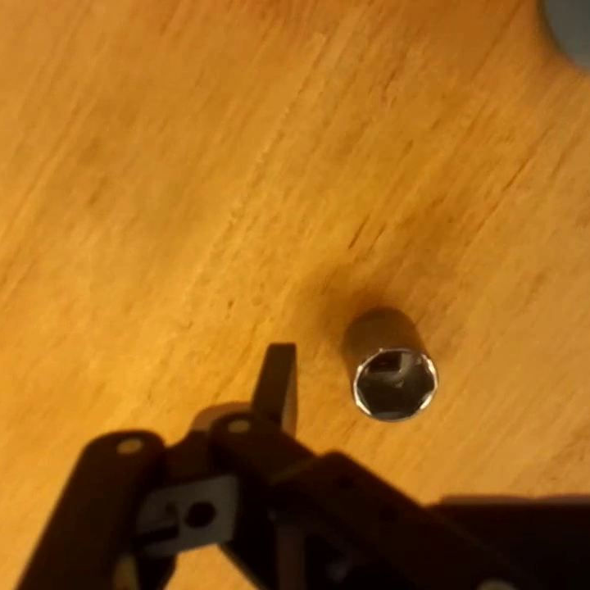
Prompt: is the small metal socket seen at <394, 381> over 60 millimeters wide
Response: No

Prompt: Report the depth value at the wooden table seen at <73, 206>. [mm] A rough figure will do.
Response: 177

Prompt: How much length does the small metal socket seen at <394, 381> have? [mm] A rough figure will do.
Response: 36

